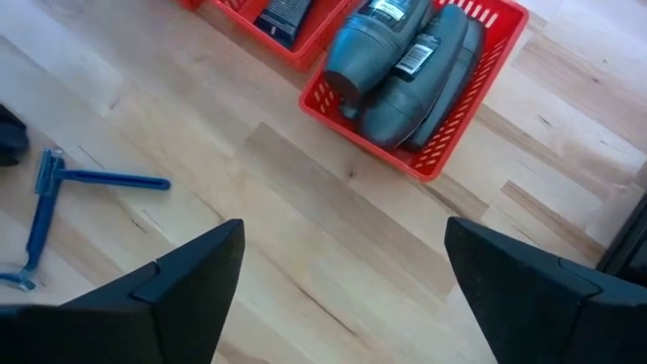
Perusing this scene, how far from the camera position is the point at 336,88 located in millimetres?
239

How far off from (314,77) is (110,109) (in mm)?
205

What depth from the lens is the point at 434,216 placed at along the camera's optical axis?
28.2 centimetres

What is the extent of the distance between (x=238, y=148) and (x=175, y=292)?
241 millimetres

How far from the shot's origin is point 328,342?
0.272 metres

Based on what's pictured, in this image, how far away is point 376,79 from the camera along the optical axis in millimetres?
225

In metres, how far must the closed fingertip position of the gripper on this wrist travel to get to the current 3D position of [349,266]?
0.179

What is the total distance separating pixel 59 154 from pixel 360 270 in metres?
0.296

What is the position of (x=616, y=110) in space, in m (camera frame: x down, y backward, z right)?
(-0.061, -0.285, 0.257)

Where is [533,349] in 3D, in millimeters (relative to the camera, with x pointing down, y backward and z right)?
(39, -76, 49)

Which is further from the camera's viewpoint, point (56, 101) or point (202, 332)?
point (56, 101)

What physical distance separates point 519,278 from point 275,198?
22.7 centimetres

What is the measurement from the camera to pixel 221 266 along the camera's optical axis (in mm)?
87

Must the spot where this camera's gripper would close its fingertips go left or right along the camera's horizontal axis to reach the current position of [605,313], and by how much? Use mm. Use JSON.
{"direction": "right", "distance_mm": 41}

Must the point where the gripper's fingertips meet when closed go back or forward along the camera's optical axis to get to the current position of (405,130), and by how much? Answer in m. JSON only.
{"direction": "forward", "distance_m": 0.130}

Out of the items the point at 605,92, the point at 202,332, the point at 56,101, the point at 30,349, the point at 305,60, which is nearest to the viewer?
the point at 30,349

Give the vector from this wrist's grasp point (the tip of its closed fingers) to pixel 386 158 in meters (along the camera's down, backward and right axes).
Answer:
(-0.035, -0.125, 0.036)

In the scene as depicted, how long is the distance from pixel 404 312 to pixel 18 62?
0.433m

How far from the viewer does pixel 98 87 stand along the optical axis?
312 millimetres

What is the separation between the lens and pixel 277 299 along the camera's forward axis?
27.8 cm

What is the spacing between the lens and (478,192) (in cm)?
28.4

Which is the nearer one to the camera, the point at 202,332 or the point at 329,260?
the point at 202,332

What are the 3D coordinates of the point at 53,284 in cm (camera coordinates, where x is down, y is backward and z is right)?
(9.2, -28.9, -23.8)

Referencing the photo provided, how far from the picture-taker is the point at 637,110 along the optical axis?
11.16 inches

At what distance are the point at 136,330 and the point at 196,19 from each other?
330mm

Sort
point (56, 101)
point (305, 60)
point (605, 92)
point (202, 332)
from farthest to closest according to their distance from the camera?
1. point (56, 101)
2. point (605, 92)
3. point (305, 60)
4. point (202, 332)

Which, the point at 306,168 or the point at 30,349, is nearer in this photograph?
the point at 30,349
